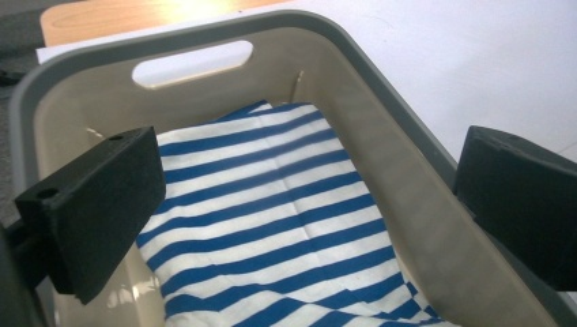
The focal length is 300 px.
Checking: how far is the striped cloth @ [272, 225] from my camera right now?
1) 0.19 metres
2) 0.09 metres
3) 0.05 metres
1
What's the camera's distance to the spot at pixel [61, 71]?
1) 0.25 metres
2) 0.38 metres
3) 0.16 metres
3
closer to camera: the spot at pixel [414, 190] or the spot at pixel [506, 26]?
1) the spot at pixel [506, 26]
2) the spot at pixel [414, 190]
2
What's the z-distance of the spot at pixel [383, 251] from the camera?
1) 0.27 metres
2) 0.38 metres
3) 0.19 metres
3
